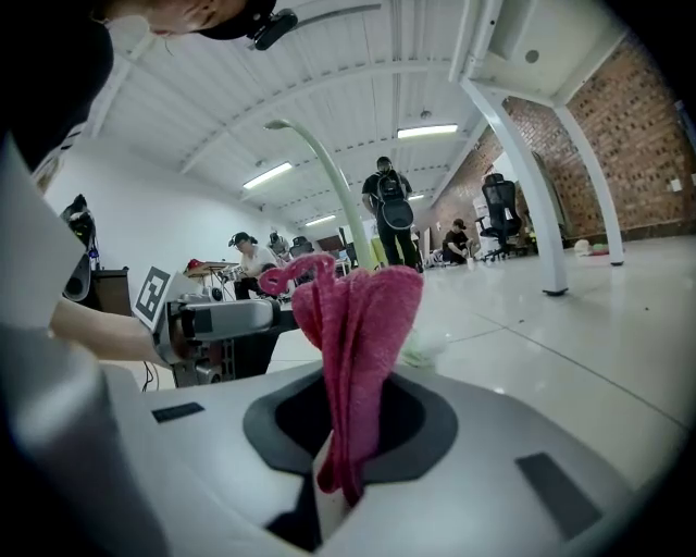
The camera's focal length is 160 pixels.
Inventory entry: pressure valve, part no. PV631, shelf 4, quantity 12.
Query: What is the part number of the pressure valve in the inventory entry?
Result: PV631
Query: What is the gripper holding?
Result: A pink cloth
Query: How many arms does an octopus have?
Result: Eight
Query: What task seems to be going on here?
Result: Picking up or moving a cloth
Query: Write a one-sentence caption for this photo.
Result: A fisheye view from a gripper shows a bunched pink cloth in a white-walled room with a brick wall and several people in the background.
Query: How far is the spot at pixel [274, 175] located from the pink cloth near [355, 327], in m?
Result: 4.42 m
